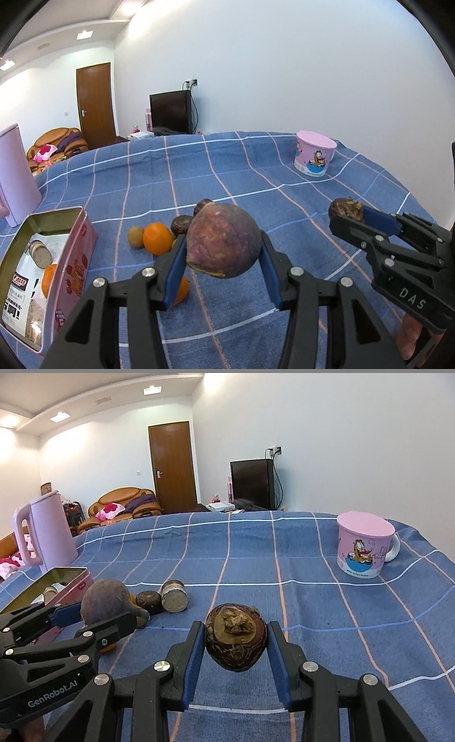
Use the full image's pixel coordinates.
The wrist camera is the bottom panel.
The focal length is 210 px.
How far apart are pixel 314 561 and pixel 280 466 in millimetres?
1461

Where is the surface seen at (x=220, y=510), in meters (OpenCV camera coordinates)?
(-0.075, -0.506, 2.177)

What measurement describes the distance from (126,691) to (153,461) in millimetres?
4508

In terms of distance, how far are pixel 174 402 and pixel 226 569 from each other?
15.515 ft

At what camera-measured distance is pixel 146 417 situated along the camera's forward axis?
3347mm

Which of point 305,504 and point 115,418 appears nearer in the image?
point 305,504

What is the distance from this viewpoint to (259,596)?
0.864 feet

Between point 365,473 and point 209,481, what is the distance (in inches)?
118.86

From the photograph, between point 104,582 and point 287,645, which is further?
point 104,582

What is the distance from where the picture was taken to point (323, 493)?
1203mm

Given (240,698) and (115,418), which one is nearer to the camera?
(240,698)

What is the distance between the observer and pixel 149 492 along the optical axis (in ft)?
11.986

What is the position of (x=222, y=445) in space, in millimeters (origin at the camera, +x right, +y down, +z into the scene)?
(-77, -1576, 2588)

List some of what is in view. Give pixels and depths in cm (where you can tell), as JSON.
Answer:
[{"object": "pink kettle", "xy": [47, 539]}, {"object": "small dark brown fruit", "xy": [235, 645], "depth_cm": 10.1}, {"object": "lidded pink cartoon mug", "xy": [365, 546], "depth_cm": 25.5}]

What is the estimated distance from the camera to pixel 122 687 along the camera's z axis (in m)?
0.062

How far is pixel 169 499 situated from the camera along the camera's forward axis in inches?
165.30

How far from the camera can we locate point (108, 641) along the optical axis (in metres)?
0.117

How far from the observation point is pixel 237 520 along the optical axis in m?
0.420
